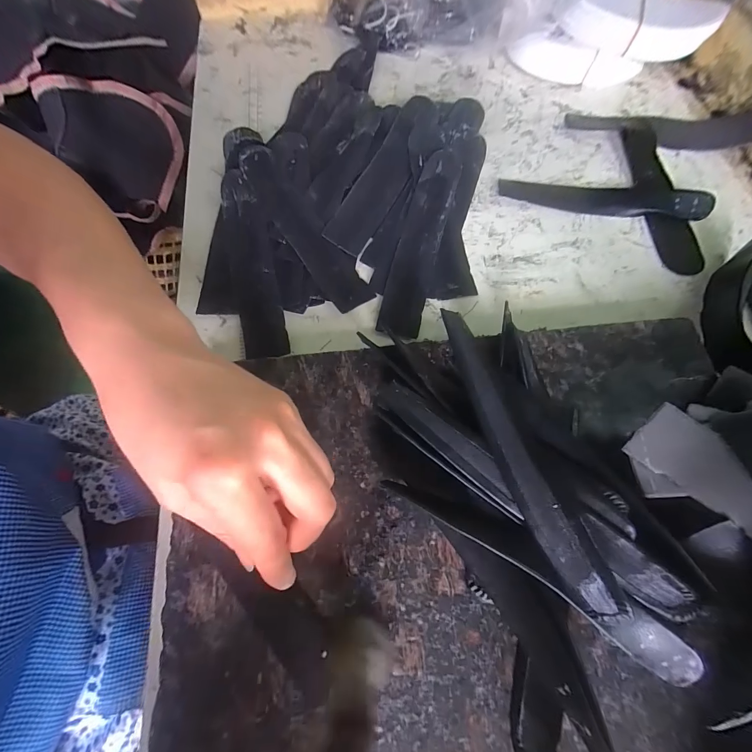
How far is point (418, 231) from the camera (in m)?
0.291
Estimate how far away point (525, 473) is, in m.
0.182
